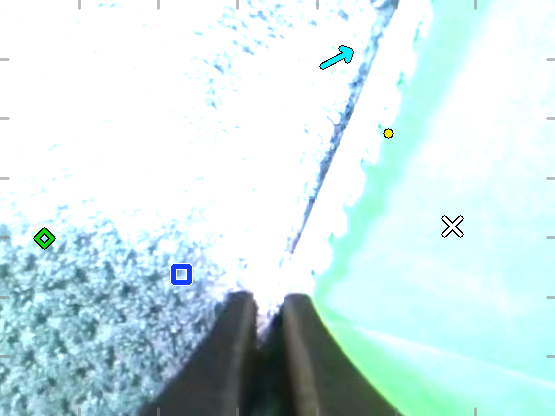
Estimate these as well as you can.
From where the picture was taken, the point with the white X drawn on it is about 144 mm away.
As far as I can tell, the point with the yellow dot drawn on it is 143 mm from the camera.
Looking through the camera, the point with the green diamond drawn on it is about 145 mm away.
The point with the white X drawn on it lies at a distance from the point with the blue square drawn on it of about 62 mm.
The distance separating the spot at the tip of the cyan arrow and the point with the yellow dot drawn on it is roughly 20 mm.
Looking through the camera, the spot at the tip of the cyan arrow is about 139 mm away.
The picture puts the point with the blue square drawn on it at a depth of 144 mm.
